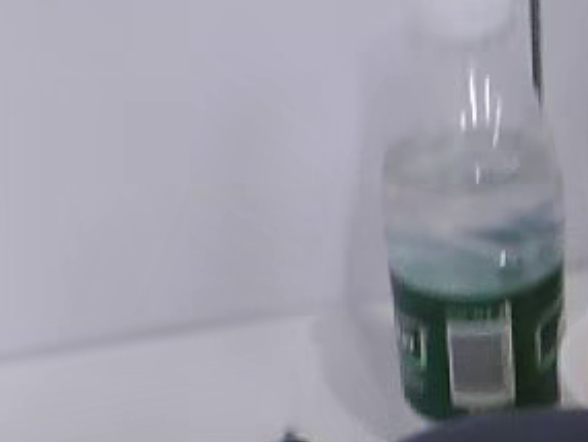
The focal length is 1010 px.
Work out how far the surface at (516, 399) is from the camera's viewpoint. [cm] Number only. 33
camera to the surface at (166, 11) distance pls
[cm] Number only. 41
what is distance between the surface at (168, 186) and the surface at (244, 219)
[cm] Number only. 4
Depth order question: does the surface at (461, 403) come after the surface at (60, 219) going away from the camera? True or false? False.
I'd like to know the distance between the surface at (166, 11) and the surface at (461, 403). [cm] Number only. 19
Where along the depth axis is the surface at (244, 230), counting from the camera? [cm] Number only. 45
